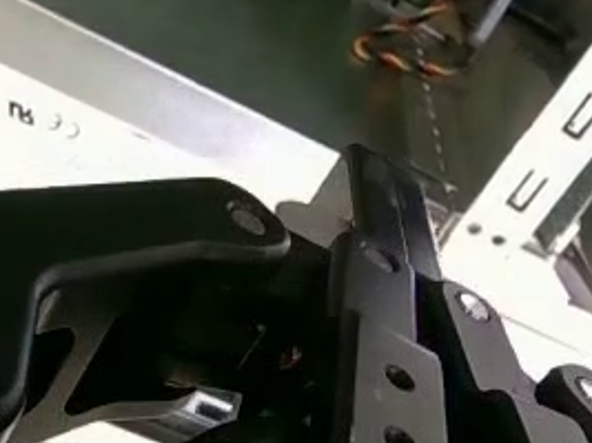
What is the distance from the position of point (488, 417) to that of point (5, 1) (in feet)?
0.512

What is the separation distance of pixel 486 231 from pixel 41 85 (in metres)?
0.113

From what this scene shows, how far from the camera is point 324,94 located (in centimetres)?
24.7

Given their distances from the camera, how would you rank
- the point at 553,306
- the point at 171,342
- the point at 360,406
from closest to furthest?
the point at 360,406, the point at 171,342, the point at 553,306

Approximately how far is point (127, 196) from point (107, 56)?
11.4 cm

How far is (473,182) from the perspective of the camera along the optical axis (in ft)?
0.763

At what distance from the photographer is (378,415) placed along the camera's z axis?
8.3cm

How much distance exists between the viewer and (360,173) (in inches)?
5.79

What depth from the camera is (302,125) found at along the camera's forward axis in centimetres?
22.3

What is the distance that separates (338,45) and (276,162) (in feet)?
0.260

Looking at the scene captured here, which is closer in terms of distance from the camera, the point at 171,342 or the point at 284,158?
the point at 171,342

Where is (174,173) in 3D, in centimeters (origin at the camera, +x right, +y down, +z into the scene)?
(-3.1, -1.2, 22.5)

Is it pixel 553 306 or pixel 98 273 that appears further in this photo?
pixel 553 306

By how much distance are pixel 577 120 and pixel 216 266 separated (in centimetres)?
11.9

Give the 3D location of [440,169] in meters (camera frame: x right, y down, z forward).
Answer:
(0.040, -0.014, 0.241)

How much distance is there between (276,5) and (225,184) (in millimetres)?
183

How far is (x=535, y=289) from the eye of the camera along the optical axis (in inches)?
11.23

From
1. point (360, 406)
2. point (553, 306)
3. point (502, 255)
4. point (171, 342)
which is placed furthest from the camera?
point (553, 306)

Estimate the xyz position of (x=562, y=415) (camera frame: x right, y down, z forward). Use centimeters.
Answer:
(3.1, 2.3, 10.0)

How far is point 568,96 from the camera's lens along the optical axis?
0.629ft

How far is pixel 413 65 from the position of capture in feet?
0.945

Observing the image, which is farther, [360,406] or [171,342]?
[171,342]

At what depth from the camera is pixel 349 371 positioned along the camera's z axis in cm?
8.9
